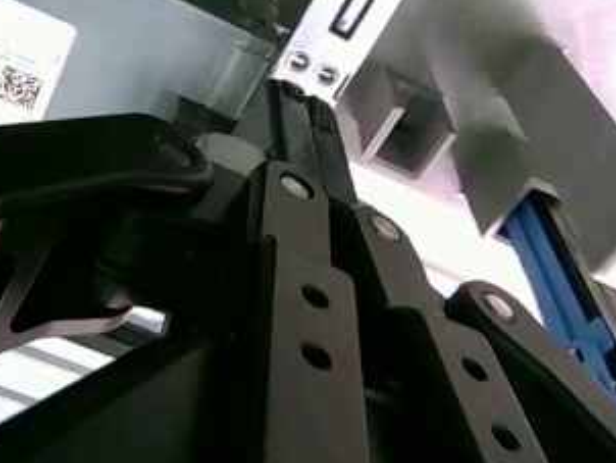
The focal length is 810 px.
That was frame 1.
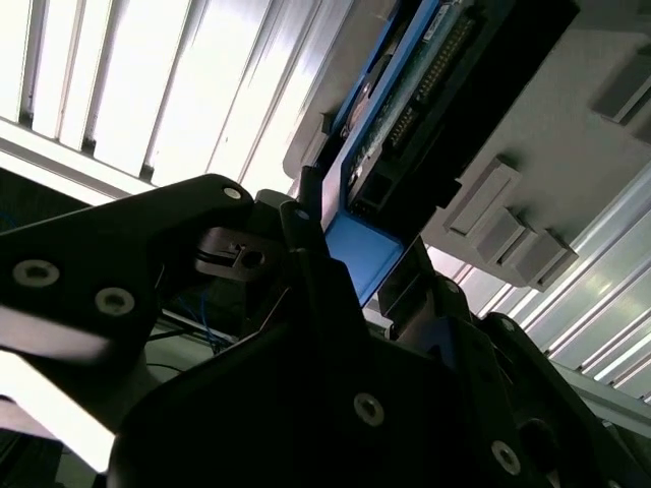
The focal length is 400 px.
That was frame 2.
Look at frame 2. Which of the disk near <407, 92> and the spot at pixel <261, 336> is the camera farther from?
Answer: disk near <407, 92>
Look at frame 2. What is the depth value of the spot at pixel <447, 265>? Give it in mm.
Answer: 304
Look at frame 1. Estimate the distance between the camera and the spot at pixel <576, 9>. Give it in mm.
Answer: 352
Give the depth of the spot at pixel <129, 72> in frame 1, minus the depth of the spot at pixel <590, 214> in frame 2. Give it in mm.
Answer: -79
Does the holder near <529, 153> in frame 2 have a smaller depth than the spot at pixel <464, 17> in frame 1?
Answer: yes
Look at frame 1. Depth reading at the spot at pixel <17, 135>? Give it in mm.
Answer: 99
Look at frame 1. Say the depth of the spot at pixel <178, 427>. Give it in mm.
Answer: 78
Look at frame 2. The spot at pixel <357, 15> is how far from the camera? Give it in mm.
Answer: 215
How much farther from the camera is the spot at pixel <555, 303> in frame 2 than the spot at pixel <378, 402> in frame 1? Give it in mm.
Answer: 223
